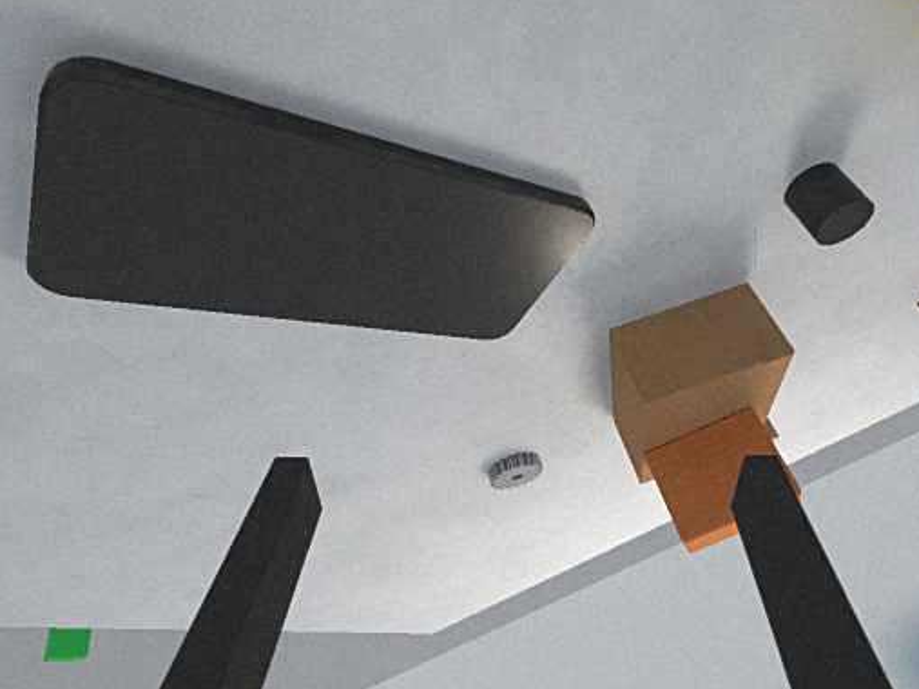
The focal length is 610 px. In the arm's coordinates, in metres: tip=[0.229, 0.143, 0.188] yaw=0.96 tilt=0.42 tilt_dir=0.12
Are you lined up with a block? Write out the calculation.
Block: at (709, 475)
Where the gripper would land: (432, 170)
Error right in the image ~ 0.104 m
Error up in the image ~ -0.168 m
Image right, in the arm's axes = (cos(yaw), sin(yaw)) = (cos(0.96), sin(0.96)) = (0.574, 0.819)
Image up, in the arm's axes = (-sin(yaw), cos(yaw)) = (-0.819, 0.574)
Move = error right * image right + error up * image up = 0.104 * (0.574, 0.819) + (-0.168) * (-0.819, 0.574) = (0.197, -0.011) m
Goal = tip + move = (0.229, 0.143) + (0.197, -0.011) = (0.426, 0.132) m
Length of the move = sqrt(0.197**2 + (-0.011)**2) = 0.197 m
Lined up (within 0.02 m)? 0.197 >= 0.02, so no
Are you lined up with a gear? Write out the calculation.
Gear: at (515, 470)
Where the gripper would land: (432, 170)
Error right in the image ~ 0.023 m
Error up in the image ~ -0.239 m
Image right, in the arm's axes = (cos(yaw), sin(yaw)) = (cos(0.96), sin(0.96)) = (0.574, 0.819)
Image up, in the arm's axes = (-sin(yaw), cos(yaw)) = (-0.819, 0.574)
Move = error right * image right + error up * image up = 0.023 * (0.574, 0.819) + (-0.239) * (-0.819, 0.574) = (0.209, -0.118) m
Goal = tip + move = (0.229, 0.143) + (0.209, -0.118) = (0.438, 0.025) m
Length of the move = sqrt(0.209**2 + (-0.118)**2) = 0.240 m
Lined up (within 0.02 m)? 0.240 >= 0.02, so no
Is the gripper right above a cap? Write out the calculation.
Cap: at (829, 203)
Where the gripper would land: (432, 170)
Error right in the image ~ 0.148 m
Error up in the image ~ -0.043 m
Image right, in the arm's axes = (cos(yaw), sin(yaw)) = (cos(0.96), sin(0.96)) = (0.574, 0.819)
Image up, in the arm's axes = (-sin(yaw), cos(yaw)) = (-0.819, 0.574)
Move = error right * image right + error up * image up = 0.148 * (0.574, 0.819) + (-0.043) * (-0.819, 0.574) = (0.120, 0.097) m
Goal = tip + move = (0.229, 0.143) + (0.120, 0.097) = (0.349, 0.240) m
Length of the move = sqrt(0.120**2 + 0.097**2) = 0.154 m
Lined up (within 0.02 m)? 0.154 >= 0.02, so no
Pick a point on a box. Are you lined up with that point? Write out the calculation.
Box: at (693, 368)
Where the gripper would land: (432, 170)
Error right in the image ~ 0.100 m
Error up in the image ~ -0.118 m
Image right, in the arm's axes = (cos(yaw), sin(yaw)) = (cos(0.96), sin(0.96)) = (0.574, 0.819)
Image up, in the arm's axes = (-sin(yaw), cos(yaw)) = (-0.819, 0.574)
Move = error right * image right + error up * image up = 0.100 * (0.574, 0.819) + (-0.118) * (-0.819, 0.574) = (0.154, 0.014) m
Goal = tip + move = (0.229, 0.143) + (0.154, 0.014) = (0.383, 0.157) m
Length of the move = sqrt(0.154**2 + 0.014**2) = 0.155 m
Lined up (within 0.02 m)? 0.155 >= 0.02, so no
